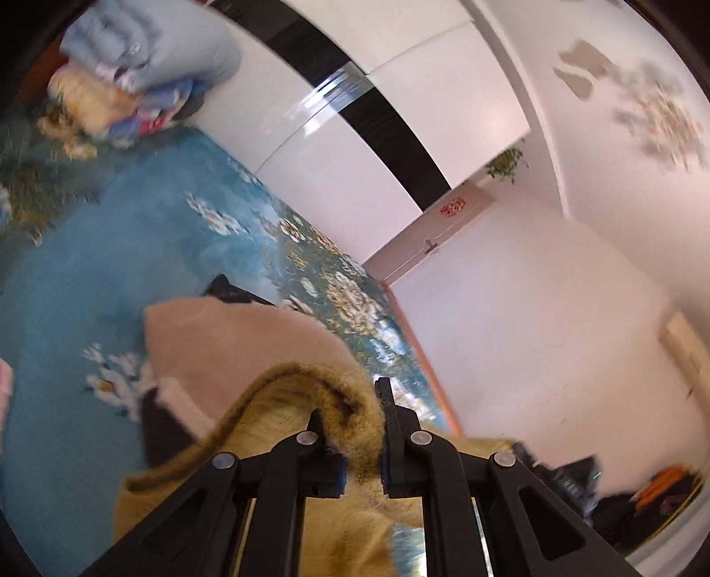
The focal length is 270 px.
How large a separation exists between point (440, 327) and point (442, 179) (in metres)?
1.356

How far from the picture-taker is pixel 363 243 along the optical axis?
6.396ft

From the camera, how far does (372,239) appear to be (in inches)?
76.93

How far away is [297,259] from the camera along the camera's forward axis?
0.901 metres

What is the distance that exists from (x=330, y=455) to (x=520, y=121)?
7.917 feet

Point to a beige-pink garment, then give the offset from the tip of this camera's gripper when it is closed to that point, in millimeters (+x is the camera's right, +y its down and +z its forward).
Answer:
[240,337], offset (-188, 5, 270)

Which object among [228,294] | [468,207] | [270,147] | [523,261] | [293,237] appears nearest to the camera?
[228,294]

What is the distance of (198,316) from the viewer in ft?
1.157

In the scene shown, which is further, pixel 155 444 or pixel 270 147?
pixel 270 147

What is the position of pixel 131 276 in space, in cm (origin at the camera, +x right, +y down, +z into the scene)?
(-37.4, -6.0, 32.9)

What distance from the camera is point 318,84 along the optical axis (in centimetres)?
114.1

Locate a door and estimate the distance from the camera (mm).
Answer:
(453, 222), 2968 mm

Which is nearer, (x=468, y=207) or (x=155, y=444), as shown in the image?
(x=155, y=444)

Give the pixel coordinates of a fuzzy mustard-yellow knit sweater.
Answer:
(355, 528)

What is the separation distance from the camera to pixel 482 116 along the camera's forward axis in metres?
1.427

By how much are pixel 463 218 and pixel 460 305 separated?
113.6cm

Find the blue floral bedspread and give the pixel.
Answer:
(67, 311)

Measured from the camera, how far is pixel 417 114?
54.56 inches

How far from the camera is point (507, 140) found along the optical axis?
1566 mm

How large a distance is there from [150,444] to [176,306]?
7.69 inches

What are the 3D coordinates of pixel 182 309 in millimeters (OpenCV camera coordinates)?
(-256, -5, 336)
